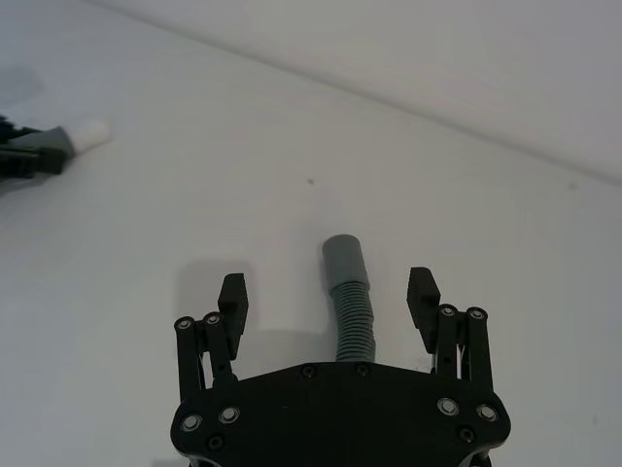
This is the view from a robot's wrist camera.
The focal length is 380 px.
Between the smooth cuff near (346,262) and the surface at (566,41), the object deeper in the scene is the surface at (566,41).
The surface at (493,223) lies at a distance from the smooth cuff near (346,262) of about 146 mm.
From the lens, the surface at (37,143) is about 270 mm away.
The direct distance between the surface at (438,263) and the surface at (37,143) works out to 303 mm.
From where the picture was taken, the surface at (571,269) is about 291 mm away.
